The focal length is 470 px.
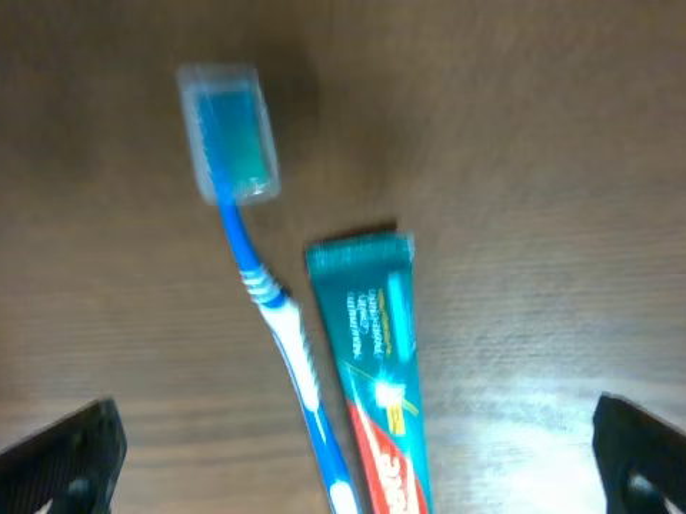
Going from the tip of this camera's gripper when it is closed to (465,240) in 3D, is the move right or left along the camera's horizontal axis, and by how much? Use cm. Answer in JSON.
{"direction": "right", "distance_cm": 3.9}

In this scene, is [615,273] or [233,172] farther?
[615,273]

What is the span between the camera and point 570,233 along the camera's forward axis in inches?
5.91

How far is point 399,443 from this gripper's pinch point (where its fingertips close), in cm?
5.9

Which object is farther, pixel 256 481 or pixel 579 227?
pixel 256 481

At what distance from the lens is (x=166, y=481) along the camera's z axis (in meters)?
0.17

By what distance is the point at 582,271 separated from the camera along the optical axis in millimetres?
153

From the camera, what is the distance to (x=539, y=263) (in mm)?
152

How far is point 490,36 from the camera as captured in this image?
0.14 metres

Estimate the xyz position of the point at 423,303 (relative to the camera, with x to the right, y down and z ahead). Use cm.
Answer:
(2.7, 1.6, 15.6)

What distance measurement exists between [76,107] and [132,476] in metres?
0.13

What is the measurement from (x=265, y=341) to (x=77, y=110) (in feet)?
0.31

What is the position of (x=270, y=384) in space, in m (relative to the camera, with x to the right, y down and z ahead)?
(-0.025, 0.045, 0.162)

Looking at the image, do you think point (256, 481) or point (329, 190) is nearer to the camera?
point (329, 190)

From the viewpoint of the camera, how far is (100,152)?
0.14 metres

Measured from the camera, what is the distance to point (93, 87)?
141 mm

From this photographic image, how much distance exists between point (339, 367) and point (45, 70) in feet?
0.42

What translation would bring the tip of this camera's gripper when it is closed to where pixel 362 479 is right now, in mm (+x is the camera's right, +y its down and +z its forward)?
(7, 47, 74)

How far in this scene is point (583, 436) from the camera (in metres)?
0.17

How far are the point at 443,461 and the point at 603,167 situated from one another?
11.5 cm

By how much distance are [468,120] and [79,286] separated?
13.8cm

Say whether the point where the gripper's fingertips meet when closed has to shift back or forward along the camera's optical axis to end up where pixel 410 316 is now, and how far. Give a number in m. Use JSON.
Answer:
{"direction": "forward", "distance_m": 0.053}

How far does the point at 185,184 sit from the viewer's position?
0.15 metres

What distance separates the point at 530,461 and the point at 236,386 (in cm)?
11.0

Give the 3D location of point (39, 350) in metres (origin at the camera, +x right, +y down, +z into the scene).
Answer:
(-0.105, 0.032, 0.160)
